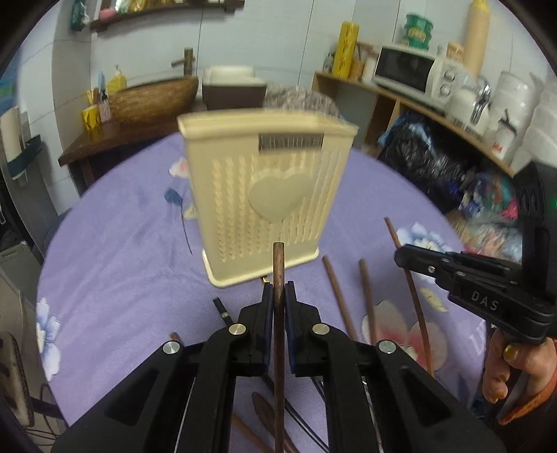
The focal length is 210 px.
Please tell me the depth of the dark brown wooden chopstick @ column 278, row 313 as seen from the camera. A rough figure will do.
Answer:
Roughly 5 in from the viewpoint.
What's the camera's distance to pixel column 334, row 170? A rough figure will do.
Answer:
Maybe 7 in.
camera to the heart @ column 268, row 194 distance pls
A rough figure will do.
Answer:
It's roughly 6 in from the lens.
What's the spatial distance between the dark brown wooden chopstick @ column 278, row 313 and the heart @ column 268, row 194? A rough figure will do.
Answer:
Looks like 4 in.
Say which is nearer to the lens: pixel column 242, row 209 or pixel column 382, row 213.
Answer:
Pixel column 242, row 209 sits closer.
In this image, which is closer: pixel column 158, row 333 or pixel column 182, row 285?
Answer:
Pixel column 158, row 333, it seems.
